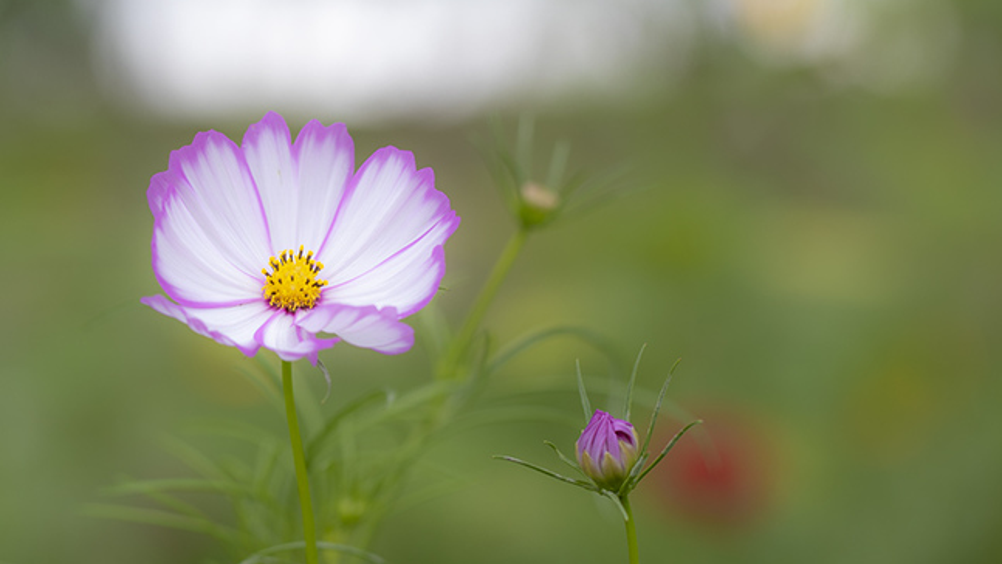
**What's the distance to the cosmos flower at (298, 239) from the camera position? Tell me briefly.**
The camera is 337 millimetres from the cosmos flower at (298, 239).

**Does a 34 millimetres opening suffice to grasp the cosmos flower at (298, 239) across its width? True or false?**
False.

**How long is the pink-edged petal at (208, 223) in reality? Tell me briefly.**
It's 36 millimetres long.

